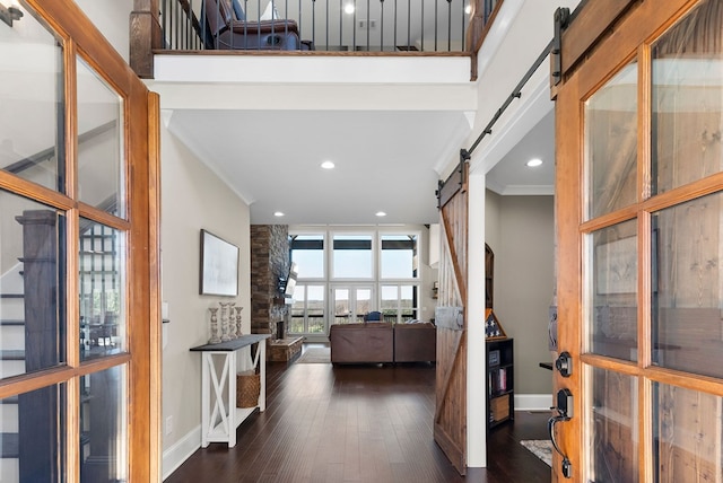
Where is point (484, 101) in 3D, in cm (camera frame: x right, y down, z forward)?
(80, -91, 315)

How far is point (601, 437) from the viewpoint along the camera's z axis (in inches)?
53.6

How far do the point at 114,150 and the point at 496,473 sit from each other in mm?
3293

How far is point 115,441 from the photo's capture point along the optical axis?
1327mm

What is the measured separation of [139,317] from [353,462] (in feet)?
9.16

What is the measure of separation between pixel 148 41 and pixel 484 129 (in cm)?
230

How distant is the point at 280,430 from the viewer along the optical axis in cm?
460

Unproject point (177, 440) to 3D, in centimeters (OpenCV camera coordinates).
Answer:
(-139, 151, 367)

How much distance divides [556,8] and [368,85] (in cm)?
159

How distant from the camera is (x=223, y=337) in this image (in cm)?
459

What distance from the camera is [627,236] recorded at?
1.24 metres

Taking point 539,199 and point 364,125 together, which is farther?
point 539,199

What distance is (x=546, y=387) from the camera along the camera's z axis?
5367mm

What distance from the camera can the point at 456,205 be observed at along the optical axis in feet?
12.6

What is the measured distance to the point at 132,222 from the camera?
141 cm

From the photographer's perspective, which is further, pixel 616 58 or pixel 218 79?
pixel 218 79

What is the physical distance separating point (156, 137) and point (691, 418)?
5.20ft

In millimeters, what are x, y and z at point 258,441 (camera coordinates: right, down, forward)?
(-907, 1759, 4254)

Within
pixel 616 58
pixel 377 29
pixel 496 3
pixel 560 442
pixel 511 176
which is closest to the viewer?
pixel 616 58

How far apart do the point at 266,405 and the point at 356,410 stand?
1075mm

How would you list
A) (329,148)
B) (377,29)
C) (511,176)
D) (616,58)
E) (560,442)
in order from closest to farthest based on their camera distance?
(616,58)
(560,442)
(329,148)
(511,176)
(377,29)

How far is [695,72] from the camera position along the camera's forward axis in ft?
3.29
